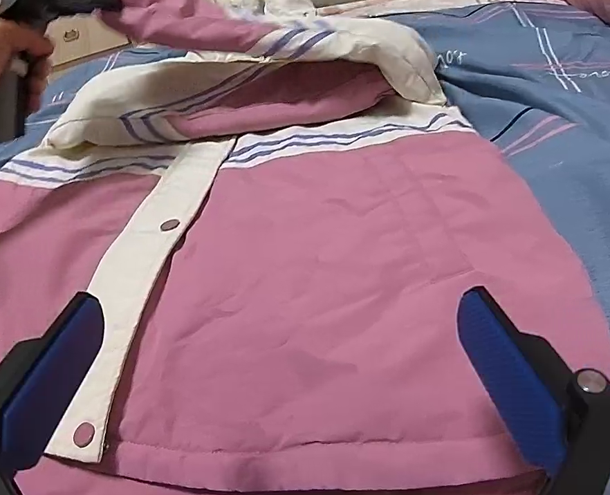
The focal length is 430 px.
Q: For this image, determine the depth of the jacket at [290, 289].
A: About 22.4 cm.
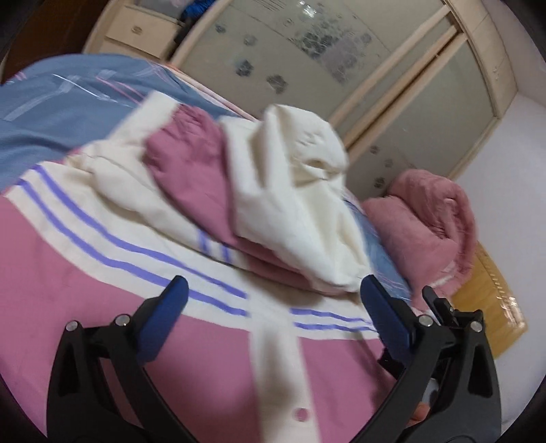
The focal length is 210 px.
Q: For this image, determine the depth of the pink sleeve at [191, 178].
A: About 16.4 cm.
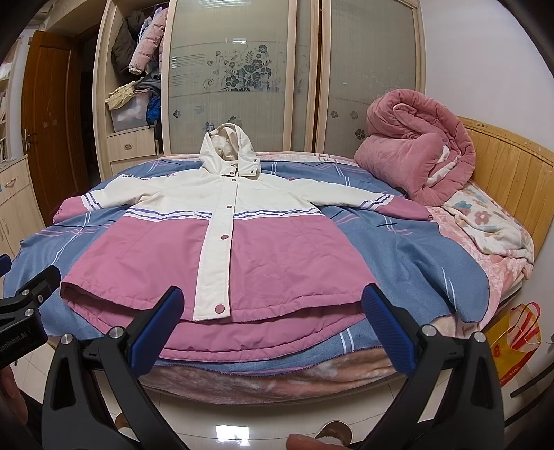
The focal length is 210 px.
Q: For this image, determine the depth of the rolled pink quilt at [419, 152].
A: About 71.7 cm.
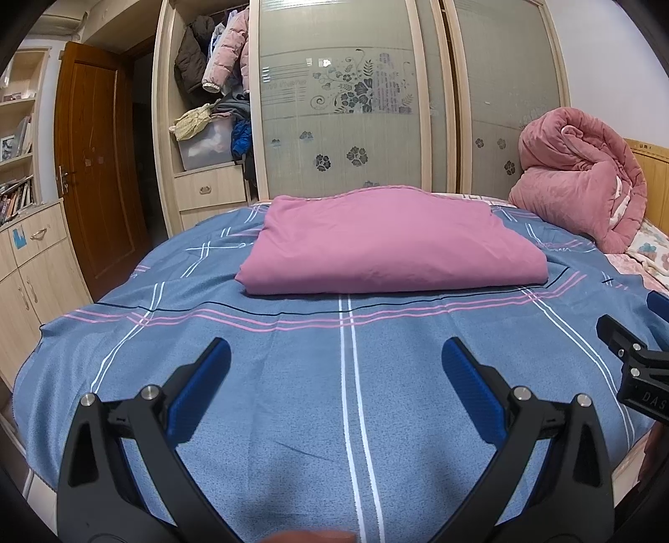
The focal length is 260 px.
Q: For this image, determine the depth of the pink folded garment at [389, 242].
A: About 36.9 cm.
